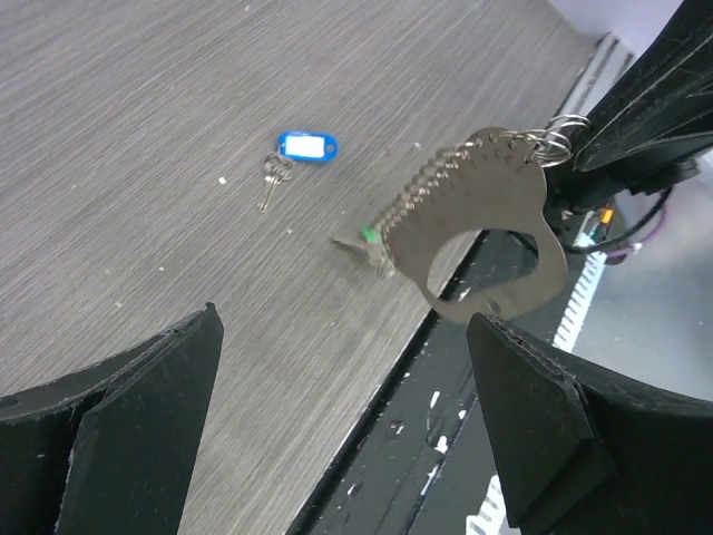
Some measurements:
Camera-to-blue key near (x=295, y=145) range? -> 345 mm
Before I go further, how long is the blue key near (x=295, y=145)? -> 48 mm
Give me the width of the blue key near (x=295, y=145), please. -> 23 mm
